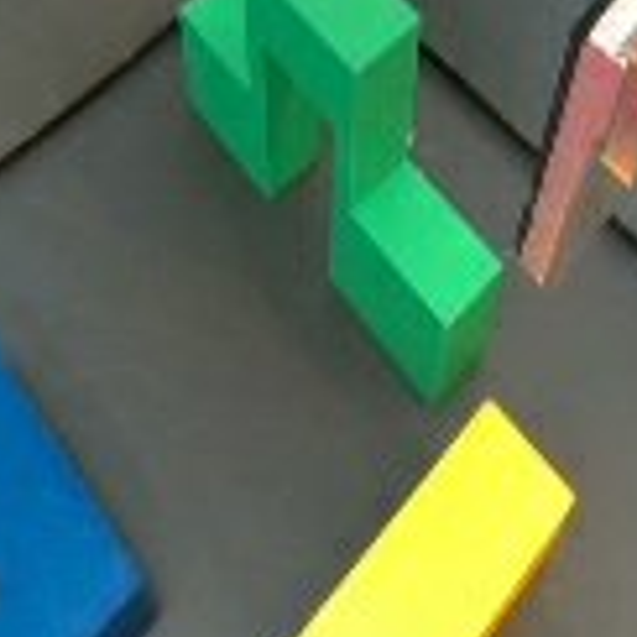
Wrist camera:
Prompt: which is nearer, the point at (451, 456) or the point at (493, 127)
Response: the point at (451, 456)

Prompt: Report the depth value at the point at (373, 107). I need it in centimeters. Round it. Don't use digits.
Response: twenty-eight centimetres

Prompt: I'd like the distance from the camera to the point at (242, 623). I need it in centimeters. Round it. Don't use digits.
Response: twenty-nine centimetres

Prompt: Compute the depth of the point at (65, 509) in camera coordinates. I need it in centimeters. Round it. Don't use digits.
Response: twenty-seven centimetres

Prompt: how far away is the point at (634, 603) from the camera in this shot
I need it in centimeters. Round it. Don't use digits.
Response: twenty-nine centimetres

